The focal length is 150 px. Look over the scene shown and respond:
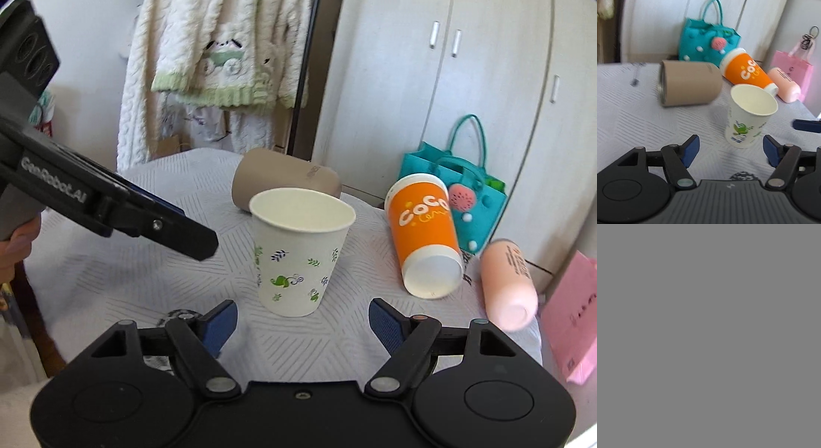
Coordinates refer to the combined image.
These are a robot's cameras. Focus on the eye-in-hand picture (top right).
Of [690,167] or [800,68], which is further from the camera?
[800,68]

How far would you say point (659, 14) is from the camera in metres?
0.685

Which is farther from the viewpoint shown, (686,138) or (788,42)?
(788,42)

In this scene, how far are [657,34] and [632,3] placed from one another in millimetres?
240

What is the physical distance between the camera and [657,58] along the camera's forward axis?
856 millimetres

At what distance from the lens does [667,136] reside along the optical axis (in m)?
0.223

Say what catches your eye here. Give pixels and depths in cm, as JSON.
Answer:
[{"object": "table", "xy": [613, 119], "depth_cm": 21.6}, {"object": "teal bag", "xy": [707, 42], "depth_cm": 69.4}, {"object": "pink bottle", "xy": [786, 87], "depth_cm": 36.3}, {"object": "pink bag", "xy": [792, 67], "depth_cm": 84.0}, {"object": "tan cup", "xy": [688, 85], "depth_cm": 23.9}]

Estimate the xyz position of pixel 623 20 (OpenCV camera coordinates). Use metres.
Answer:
(-0.476, -0.466, 0.624)

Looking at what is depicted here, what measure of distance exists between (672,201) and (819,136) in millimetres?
378

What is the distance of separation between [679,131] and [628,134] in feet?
0.264

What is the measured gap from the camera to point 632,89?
277 mm

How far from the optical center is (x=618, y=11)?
0.596 m

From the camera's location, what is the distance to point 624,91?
0.878ft

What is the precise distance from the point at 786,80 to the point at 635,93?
1.184ft

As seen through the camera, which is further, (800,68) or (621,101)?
(800,68)

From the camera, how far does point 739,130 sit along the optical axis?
20.8cm

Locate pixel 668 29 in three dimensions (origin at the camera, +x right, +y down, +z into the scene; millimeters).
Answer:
(-240, -457, 761)

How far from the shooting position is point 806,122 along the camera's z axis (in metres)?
0.197
